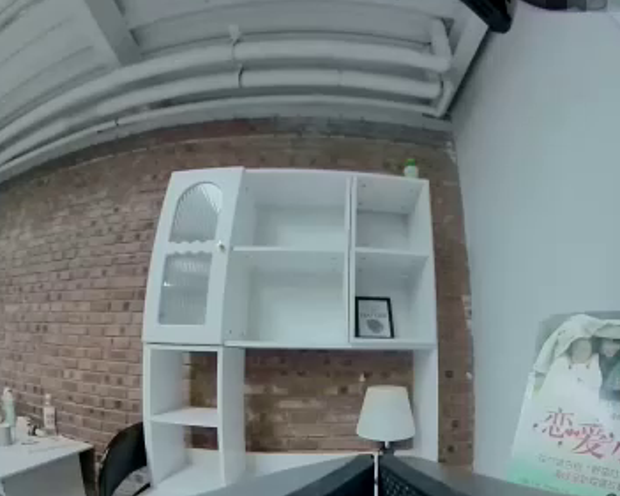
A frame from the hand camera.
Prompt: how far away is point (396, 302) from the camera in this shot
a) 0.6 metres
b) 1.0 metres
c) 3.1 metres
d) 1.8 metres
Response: b

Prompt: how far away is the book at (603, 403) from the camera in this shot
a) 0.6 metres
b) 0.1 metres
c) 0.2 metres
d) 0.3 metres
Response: b

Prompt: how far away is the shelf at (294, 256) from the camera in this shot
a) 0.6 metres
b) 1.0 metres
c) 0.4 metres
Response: b

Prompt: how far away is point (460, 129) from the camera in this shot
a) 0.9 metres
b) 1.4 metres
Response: b

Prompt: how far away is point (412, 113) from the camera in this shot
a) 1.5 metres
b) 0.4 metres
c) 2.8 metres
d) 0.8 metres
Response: a

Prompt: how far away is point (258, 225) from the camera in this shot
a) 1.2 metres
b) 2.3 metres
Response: a

